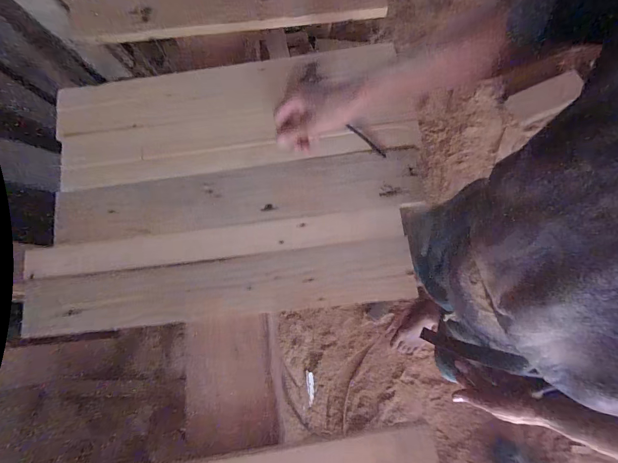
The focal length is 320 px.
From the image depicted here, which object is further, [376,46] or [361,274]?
[376,46]

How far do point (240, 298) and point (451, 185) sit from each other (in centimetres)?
111.3

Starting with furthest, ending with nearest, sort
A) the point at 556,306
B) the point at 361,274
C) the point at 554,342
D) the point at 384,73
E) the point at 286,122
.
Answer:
the point at 384,73, the point at 361,274, the point at 286,122, the point at 554,342, the point at 556,306

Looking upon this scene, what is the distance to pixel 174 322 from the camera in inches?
20.18

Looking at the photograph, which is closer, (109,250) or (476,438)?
(109,250)

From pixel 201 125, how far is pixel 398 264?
16.91 inches

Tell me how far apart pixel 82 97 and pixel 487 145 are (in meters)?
1.377

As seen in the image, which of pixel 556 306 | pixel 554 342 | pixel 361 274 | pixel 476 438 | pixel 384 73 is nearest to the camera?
pixel 556 306

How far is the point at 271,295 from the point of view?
1.691 ft

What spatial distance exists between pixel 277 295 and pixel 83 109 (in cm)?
50.3

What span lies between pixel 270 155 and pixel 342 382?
93.5cm

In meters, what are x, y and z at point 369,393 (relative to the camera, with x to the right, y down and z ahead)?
(0.220, 0.588, 1.167)

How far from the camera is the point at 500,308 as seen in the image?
0.324m

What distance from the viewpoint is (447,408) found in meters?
1.122

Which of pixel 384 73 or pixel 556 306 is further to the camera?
pixel 384 73

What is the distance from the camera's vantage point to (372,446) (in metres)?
0.461

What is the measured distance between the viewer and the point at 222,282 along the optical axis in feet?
1.711

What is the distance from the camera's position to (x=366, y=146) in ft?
1.864

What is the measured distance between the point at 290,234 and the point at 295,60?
1.084 ft

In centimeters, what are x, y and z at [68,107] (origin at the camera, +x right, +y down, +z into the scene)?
(-45.1, -23.3, 60.5)

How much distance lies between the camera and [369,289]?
512 millimetres

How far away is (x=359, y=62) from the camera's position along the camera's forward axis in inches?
23.34

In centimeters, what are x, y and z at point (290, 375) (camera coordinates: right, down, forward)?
(-6.7, 51.0, 113.8)
